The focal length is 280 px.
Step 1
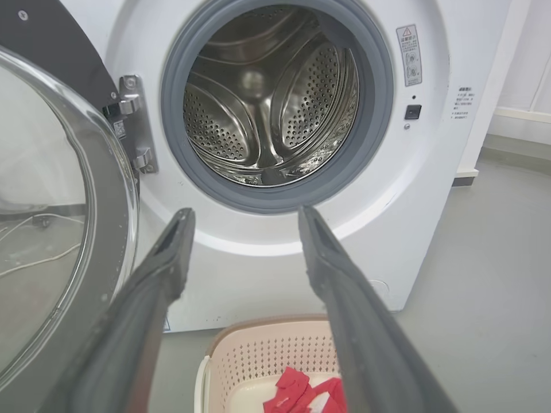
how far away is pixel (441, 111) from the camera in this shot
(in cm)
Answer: Approximately 43.6 cm.
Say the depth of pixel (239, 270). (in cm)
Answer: Maybe 53.3 cm.
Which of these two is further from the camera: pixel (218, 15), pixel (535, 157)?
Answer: It's pixel (535, 157).
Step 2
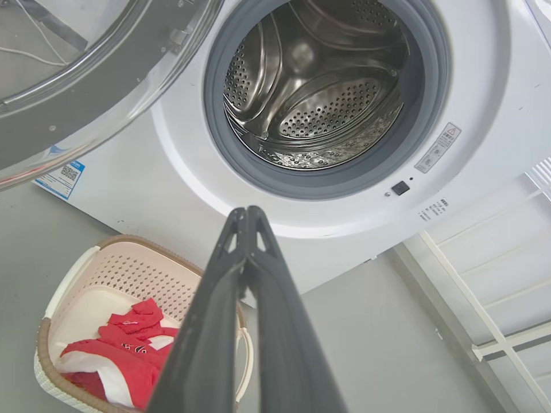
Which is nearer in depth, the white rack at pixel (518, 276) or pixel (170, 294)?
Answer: The nearer one is pixel (170, 294).
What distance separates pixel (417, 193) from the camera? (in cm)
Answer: 50.2 cm or so.
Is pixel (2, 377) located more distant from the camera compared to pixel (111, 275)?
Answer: no
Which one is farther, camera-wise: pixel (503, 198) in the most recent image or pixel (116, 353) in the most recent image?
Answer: Pixel (503, 198) in the most recent image is further away.
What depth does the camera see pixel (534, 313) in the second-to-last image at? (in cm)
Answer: About 71.6 cm from the camera.
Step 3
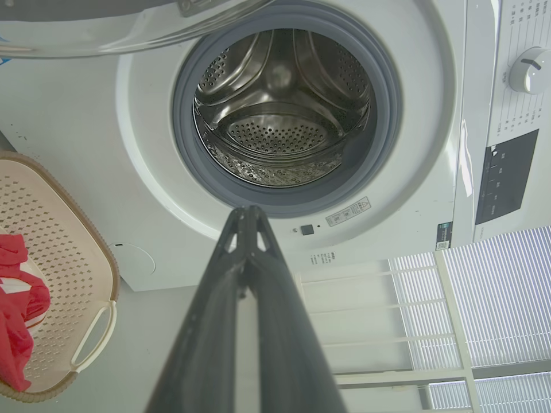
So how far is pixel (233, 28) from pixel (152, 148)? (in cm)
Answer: 23.0 cm or so.
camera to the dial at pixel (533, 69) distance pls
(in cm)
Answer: 36.5 cm or so.
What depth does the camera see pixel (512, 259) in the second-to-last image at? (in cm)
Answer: Approximately 168.2 cm.
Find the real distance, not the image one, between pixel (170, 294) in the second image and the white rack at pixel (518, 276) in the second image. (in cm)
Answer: Roughly 195.0 cm.
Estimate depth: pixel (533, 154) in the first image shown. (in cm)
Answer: It's about 145.5 cm away.
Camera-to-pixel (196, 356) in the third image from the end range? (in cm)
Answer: Looks like 58.9 cm.
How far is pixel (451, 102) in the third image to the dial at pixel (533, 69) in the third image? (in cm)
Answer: About 10.2 cm.
